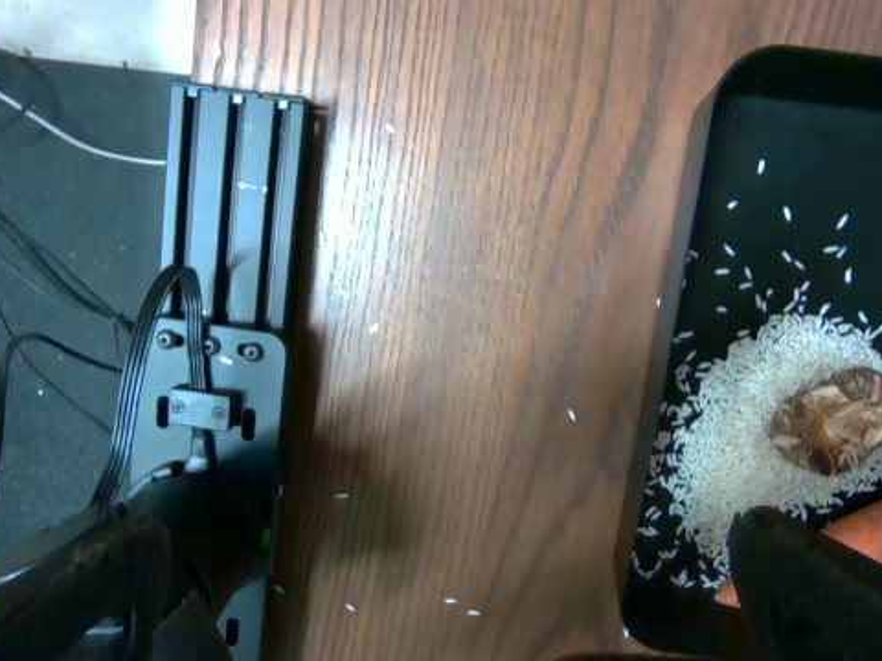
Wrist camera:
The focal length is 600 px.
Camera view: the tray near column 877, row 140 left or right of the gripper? Right, judging by the image.
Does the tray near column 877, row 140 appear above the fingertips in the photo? Yes.
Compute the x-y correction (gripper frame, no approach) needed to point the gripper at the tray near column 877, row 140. The gripper should go 7.7 in to the right and 1.3 in up.
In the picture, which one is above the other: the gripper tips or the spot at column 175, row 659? In the picture, the gripper tips are above the spot at column 175, row 659.
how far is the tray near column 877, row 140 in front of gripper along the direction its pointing Approximately 8.3 in.
